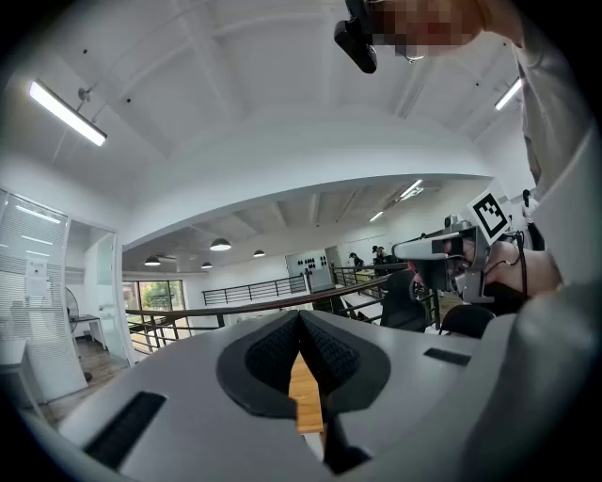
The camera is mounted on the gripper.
The camera is separated from the point at column 281, row 178 by 1.50 m.
The camera is separated from the point at column 413, row 136 by 1.54 m.
The camera is separated from the point at column 264, row 191 by 1.48 m.
The camera is separated from the point at column 292, row 304 by 1.31 m.
The camera is separated from the point at column 358, row 299 by 3.64 m.
The camera is separated from the point at column 250, row 300 by 6.25 m.
Seen from the camera, the point at column 267, row 270 lies at a depth of 6.55 m.
